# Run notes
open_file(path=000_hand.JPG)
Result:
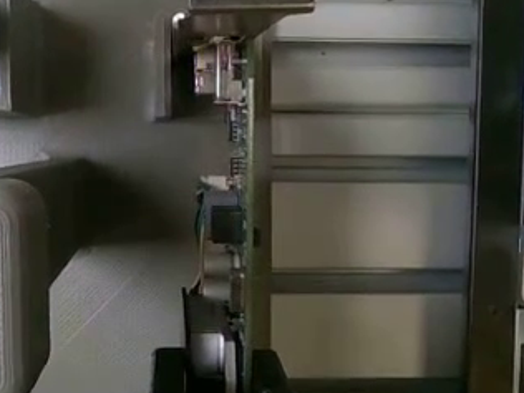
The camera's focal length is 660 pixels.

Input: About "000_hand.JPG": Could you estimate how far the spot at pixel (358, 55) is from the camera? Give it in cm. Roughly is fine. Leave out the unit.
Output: 23
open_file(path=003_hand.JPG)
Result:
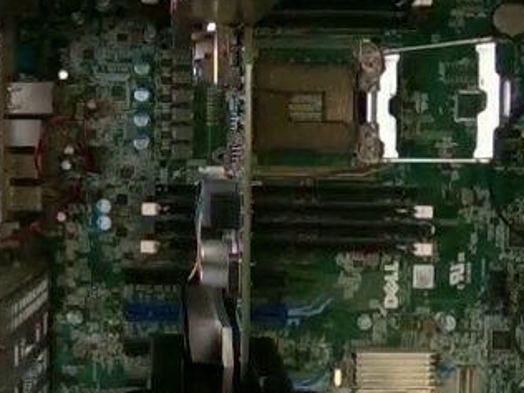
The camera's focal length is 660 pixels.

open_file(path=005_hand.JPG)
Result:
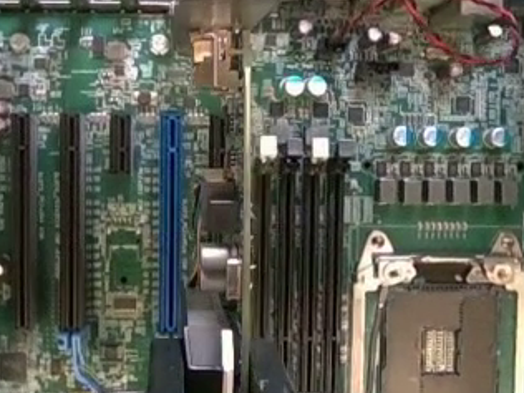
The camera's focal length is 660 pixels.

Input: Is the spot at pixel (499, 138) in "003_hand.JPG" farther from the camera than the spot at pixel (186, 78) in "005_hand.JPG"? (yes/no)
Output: Yes.
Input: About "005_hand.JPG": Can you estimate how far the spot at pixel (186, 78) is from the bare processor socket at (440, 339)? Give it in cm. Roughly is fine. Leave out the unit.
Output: 15
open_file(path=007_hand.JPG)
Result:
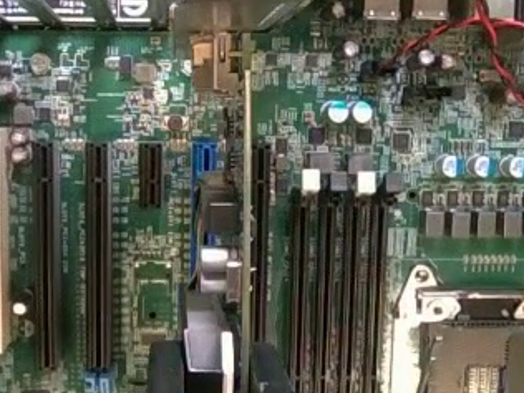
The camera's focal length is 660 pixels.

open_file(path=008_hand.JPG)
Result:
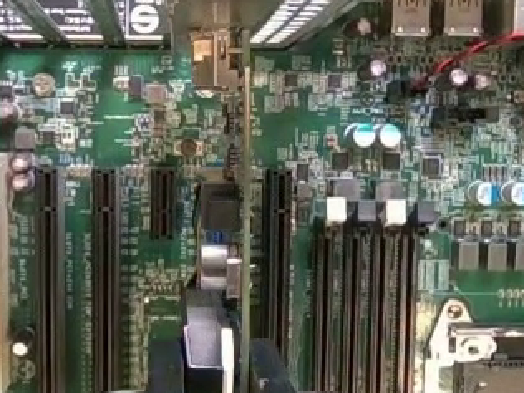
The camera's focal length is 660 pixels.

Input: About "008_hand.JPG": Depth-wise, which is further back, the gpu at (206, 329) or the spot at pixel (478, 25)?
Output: spot at pixel (478, 25)
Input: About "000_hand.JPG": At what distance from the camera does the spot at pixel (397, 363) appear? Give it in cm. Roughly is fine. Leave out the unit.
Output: 24
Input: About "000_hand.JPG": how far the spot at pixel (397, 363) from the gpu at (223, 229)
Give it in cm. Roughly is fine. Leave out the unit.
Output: 12
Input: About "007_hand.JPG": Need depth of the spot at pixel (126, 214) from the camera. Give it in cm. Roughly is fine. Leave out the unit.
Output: 25
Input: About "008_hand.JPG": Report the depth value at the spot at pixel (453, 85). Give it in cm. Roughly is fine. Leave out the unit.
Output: 24
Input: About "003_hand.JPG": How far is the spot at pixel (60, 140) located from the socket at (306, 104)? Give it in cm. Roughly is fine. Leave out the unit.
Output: 14
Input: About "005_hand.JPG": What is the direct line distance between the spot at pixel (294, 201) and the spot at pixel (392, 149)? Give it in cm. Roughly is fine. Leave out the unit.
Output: 5
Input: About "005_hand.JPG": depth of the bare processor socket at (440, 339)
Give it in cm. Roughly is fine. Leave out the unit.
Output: 29
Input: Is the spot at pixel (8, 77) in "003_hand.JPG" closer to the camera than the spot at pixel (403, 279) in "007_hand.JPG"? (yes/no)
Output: No.
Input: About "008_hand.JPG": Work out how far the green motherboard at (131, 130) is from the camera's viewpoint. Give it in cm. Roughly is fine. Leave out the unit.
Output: 23
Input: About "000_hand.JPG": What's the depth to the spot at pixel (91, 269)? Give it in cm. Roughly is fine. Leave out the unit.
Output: 22
